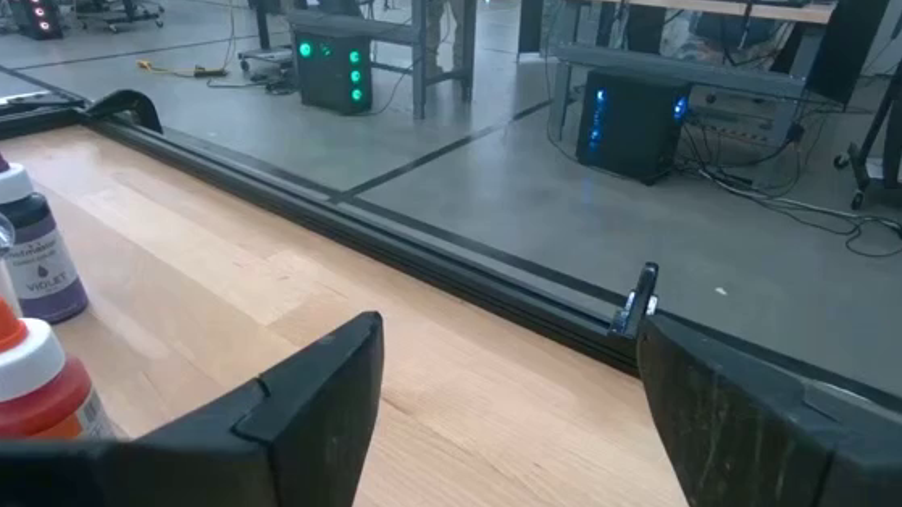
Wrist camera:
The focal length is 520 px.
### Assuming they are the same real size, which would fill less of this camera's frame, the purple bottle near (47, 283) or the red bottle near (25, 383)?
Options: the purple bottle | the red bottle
the purple bottle

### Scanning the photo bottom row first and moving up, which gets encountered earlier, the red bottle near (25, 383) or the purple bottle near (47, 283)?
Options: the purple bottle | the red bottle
the red bottle

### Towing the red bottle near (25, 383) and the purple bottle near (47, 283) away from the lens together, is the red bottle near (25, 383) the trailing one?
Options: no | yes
yes

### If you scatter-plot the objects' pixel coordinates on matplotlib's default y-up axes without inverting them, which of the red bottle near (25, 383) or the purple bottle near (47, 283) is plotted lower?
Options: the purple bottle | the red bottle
the purple bottle

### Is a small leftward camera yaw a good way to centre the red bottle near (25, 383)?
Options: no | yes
yes

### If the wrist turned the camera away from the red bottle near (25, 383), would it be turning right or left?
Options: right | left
right

